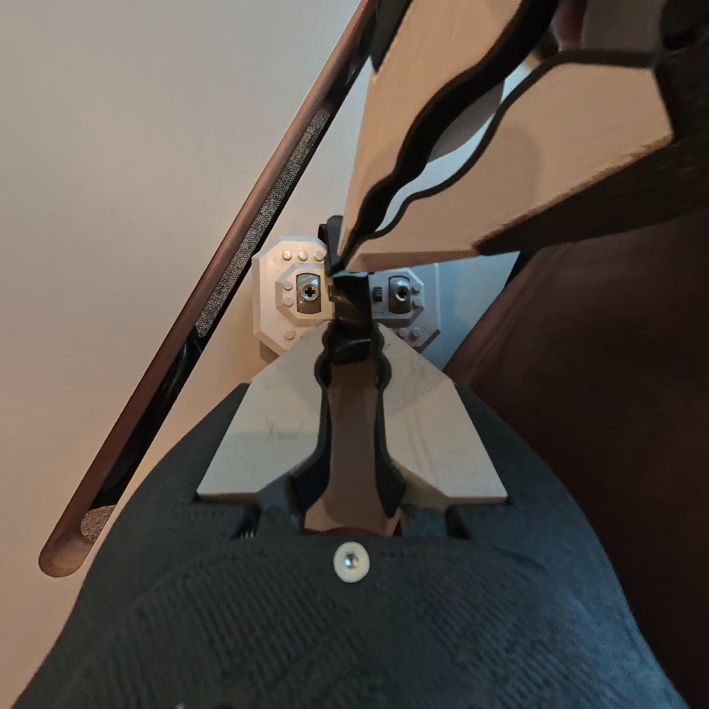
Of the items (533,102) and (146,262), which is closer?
(533,102)

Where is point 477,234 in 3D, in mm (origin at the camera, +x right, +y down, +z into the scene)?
(34, -33, 82)

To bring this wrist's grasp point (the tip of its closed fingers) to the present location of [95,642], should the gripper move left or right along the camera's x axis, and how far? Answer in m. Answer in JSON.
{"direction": "left", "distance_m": 0.038}

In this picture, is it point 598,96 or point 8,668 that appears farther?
point 8,668

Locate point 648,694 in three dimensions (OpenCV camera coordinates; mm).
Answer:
(40, 46, 40)

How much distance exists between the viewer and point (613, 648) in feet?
0.14

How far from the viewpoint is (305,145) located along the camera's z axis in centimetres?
19.1

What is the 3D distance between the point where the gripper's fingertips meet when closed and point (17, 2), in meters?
0.24

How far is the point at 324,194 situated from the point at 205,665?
0.21 meters

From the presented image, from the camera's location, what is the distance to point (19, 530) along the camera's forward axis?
153 mm

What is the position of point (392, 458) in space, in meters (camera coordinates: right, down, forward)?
(0.009, 0.025, 0.071)

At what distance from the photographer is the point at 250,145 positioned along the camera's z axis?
0.18 m

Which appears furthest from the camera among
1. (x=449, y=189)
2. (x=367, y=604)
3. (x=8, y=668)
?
(x=8, y=668)

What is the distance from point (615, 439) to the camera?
0.361 feet

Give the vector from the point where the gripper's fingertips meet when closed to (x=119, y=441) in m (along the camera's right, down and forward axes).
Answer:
(-0.131, 0.063, 0.013)

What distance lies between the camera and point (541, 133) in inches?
2.52

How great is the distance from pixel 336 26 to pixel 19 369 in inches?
10.85

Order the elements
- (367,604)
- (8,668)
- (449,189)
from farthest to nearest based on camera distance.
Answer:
(8,668) → (449,189) → (367,604)

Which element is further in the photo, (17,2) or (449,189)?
(17,2)

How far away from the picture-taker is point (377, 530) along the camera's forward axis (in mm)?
194

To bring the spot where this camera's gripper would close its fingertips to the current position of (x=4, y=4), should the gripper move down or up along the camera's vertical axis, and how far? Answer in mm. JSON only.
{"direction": "up", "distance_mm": 166}

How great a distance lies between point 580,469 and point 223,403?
0.435 feet

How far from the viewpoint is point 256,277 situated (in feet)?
0.50

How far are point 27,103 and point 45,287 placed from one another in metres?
0.10

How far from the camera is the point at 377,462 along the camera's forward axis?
0.08 m

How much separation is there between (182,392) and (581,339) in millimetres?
209

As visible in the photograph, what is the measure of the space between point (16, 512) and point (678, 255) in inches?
13.16
